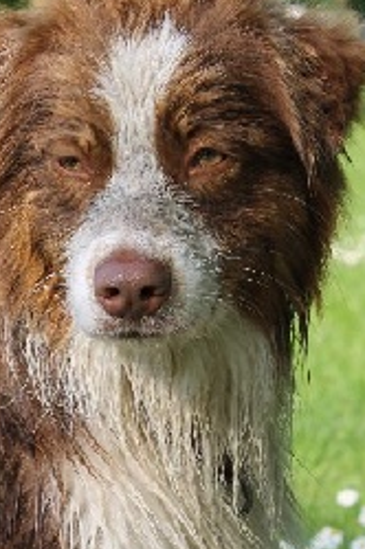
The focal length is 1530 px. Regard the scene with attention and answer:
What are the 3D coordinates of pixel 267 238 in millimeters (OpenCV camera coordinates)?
(155, -66, 2810)

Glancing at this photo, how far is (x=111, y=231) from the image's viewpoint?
8.66 feet

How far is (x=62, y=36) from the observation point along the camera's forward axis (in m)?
2.84

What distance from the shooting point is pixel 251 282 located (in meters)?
2.81

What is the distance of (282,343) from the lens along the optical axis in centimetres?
294

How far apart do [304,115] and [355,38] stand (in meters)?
0.23

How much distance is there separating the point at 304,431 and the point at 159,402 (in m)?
4.30

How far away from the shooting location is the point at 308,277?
115 inches

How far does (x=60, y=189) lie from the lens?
274cm

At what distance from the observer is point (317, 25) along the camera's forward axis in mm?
2940

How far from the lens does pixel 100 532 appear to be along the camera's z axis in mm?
2749

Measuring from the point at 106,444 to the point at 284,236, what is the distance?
20.0 inches

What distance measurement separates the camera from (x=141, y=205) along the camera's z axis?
2676 millimetres

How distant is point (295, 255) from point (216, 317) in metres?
0.22

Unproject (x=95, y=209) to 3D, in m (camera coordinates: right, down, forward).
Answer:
(-0.15, -0.11, 2.70)

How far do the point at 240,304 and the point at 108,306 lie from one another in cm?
31

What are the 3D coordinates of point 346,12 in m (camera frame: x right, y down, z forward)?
(0.33, -0.54, 3.14)

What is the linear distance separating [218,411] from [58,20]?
0.80 metres
